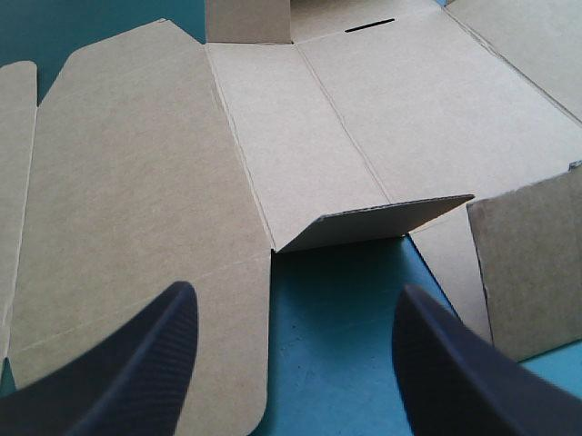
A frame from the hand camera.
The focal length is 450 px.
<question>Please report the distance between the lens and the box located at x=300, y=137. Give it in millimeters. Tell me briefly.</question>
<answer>Maybe 398 millimeters.</answer>
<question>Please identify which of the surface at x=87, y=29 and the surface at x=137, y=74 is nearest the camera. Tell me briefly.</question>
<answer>The nearer one is the surface at x=137, y=74.</answer>
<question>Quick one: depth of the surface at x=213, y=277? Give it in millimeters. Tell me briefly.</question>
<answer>Estimated at 312 millimeters.</answer>
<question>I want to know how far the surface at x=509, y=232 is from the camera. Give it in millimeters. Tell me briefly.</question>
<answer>238 millimeters from the camera.</answer>
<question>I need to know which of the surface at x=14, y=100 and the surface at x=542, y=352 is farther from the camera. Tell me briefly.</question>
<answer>The surface at x=14, y=100 is deeper.</answer>
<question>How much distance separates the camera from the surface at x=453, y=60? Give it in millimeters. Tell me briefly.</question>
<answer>That's 453 millimeters.</answer>
